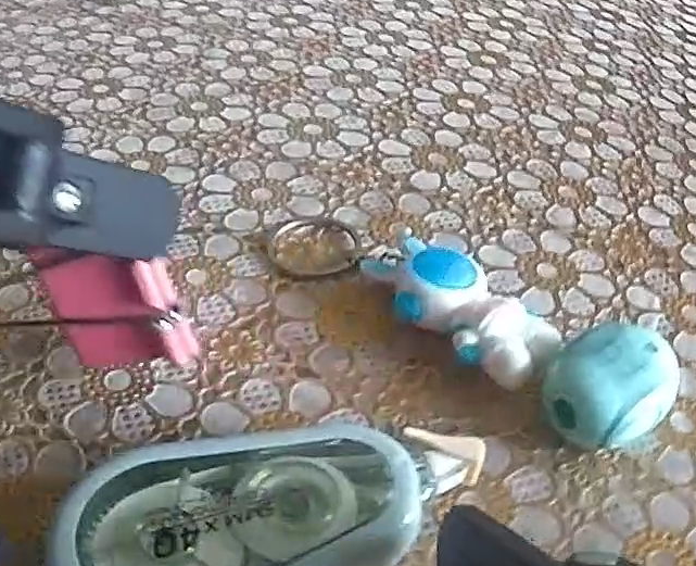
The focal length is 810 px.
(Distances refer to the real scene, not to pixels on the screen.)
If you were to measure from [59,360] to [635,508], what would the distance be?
157 millimetres

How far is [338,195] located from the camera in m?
0.272

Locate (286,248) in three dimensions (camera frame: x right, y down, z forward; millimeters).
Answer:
(-19, -11, 250)

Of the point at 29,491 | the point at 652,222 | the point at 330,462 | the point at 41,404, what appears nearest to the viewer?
the point at 330,462

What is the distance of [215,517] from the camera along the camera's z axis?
0.463 feet

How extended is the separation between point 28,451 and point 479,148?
19.3 cm

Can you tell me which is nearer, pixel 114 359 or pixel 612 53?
pixel 114 359

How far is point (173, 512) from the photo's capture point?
0.141 m

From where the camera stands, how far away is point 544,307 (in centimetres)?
23.6

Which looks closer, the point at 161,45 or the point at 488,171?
the point at 488,171

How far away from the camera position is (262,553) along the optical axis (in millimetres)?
137

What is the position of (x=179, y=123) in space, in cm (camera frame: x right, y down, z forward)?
(-6.4, -6.2, 30.5)

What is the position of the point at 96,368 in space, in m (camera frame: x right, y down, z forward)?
(-0.067, 0.023, 0.209)

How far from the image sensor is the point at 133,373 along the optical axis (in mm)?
209

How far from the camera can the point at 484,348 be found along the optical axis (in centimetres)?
20.4

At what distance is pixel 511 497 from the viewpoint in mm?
186

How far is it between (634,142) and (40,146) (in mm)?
272

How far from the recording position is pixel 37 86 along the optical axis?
329 mm

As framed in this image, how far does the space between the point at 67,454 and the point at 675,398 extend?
0.163 m

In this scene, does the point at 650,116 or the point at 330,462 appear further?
the point at 650,116

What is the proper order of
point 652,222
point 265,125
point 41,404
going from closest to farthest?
point 41,404 → point 652,222 → point 265,125

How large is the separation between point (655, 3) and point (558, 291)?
275mm

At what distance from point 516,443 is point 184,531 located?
9.3 centimetres
